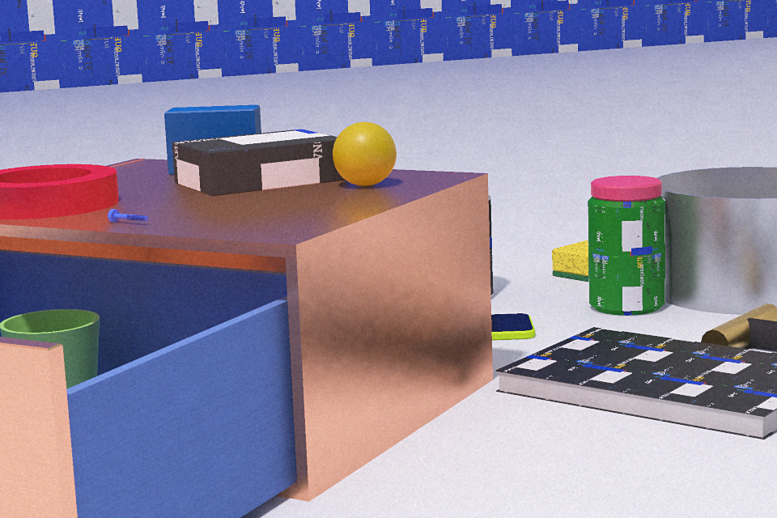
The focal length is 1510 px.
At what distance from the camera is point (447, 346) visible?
1.207 meters

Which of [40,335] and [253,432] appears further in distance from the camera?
[40,335]

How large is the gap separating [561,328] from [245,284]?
43.7 cm

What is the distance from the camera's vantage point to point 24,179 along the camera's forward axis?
1.210 metres

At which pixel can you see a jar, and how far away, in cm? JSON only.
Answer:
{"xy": [626, 245], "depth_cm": 146.7}

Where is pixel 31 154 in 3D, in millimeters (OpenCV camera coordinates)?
(-667, -196, 2834)

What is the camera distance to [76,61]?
163.58 inches

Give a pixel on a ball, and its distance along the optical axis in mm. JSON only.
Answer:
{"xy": [364, 154], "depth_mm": 1187}

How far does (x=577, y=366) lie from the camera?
1.256 metres

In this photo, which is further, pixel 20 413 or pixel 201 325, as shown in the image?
pixel 201 325

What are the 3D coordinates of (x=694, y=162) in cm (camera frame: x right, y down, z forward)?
(49.1, -15.5, 243.2)

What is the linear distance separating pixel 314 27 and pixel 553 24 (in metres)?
0.780

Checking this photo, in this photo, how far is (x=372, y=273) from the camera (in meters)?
1.087

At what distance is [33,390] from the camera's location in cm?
81.0

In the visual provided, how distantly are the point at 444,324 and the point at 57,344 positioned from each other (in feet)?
1.475

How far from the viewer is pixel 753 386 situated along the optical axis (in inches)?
46.56

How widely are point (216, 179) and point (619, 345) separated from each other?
383 mm

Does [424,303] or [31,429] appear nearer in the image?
[31,429]

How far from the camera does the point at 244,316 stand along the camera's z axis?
0.978m
